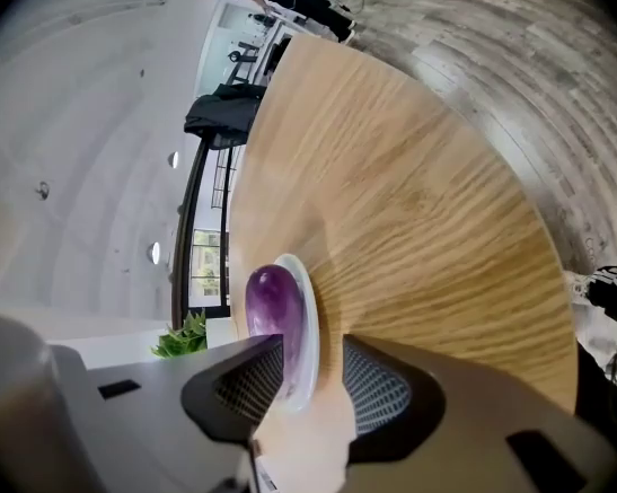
Please tell me the depth of the point at (168,344) as seen from the camera.
344 mm
Which is at less depth: the point at (345,208) or the point at (399,203)?
the point at (399,203)
From this vantage point, how far off is the point at (379,122)?
84 mm
Distance, the point at (245,176) to the point at (345,208)?
473 mm
What depth does the camera see the point at (371,231) at?
88 mm
How far off is the point at (371,231) from the point at (399,203)?
21 mm
